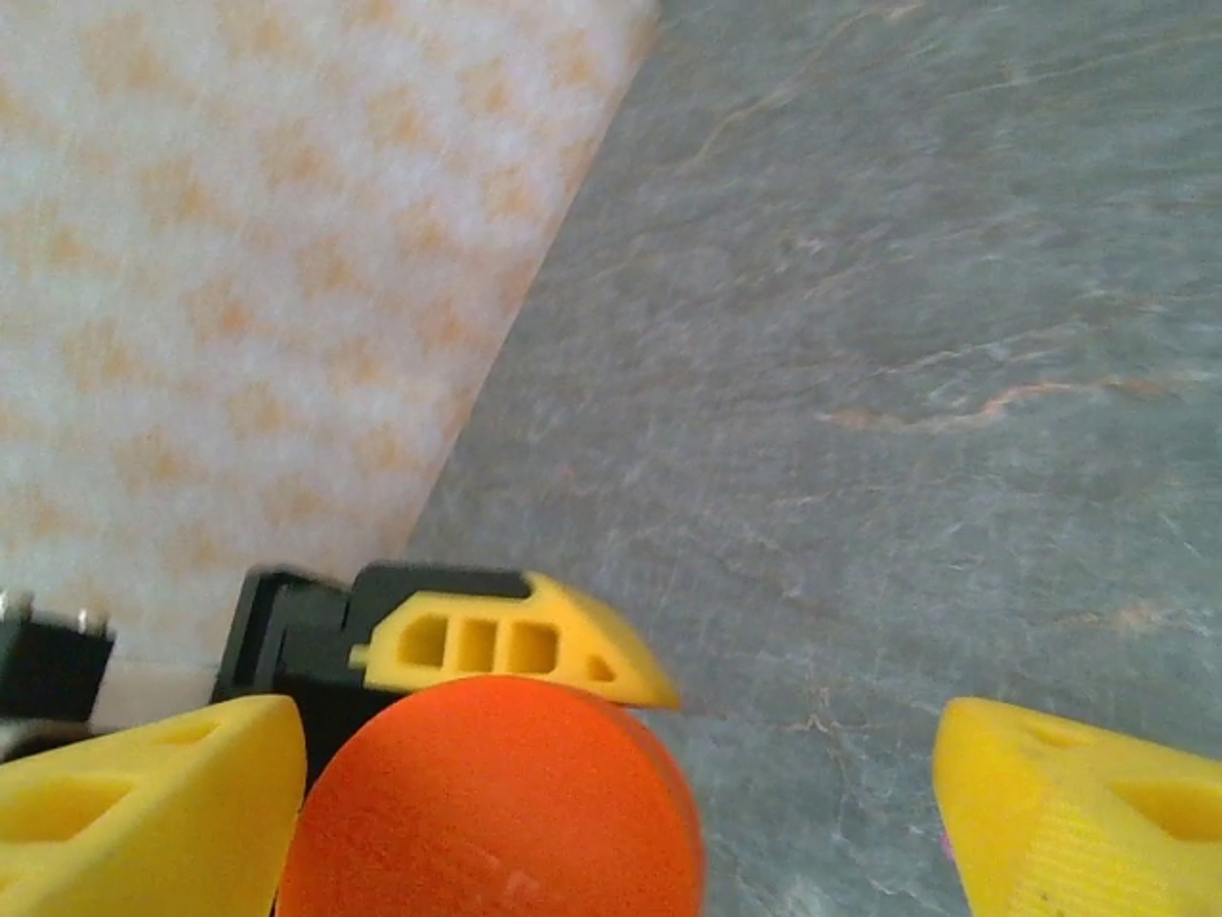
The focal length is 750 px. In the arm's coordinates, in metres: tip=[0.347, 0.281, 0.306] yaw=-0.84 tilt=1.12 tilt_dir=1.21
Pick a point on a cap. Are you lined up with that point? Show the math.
Cap: pixel (487, 803)
Spot straight below the gripper: (621, 733)
Gap right in the image ≈ -0.011 m
Gap up in the image ≈ -0.008 m
Image right, in the arm's axes = (cos(yaw), sin(yaw)) = (cos(-0.84), sin(-0.84)) = (0.667, -0.745)
Image up, in the arm's axes = (-sin(yaw), cos(yaw)) = (0.745, 0.667)
Move = gap right · image right + gap up · image up = -0.011 · (0.667, -0.745) + (-0.008) · (0.745, 0.667) = (-0.013, 0.003) m
Target = tip + move = (0.347, 0.281) + (-0.013, 0.003) = (0.334, 0.284) m
Length of the move = √((-0.013)² + 0.003²) = 0.013 m
Lined up (within 0.02 m)? 0.013 < 0.02, so yes
